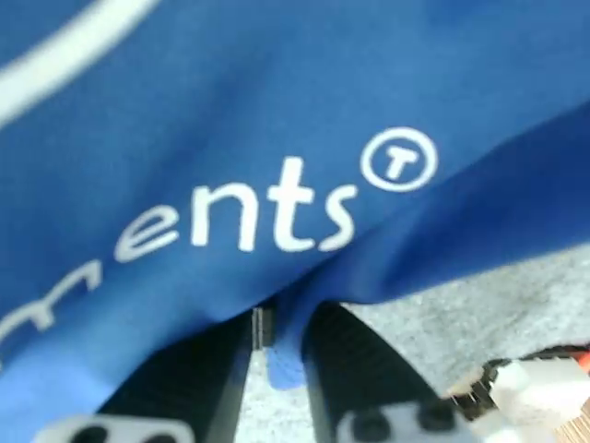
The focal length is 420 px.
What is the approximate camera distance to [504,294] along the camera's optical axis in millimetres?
143

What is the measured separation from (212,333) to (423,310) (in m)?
0.069

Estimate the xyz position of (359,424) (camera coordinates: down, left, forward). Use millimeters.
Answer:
(36, -13, 74)

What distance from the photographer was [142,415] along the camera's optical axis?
0.080 meters

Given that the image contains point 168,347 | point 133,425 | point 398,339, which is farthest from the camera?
point 398,339

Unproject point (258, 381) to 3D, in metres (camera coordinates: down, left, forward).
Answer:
(0.053, 0.009, 0.136)

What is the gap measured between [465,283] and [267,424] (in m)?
0.091

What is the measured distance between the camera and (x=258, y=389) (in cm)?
14.0

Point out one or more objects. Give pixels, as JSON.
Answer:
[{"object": "blue shirt", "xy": [231, 138]}]

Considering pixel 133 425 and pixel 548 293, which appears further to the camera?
pixel 548 293

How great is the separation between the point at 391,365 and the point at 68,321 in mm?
75

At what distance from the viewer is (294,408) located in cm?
15.8

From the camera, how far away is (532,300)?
0.502ft

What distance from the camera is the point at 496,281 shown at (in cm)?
13.5

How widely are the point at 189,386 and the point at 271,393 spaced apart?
64mm

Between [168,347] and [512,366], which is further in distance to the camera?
[512,366]

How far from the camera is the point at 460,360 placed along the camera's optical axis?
0.556ft

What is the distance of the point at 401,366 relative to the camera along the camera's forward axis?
0.093m
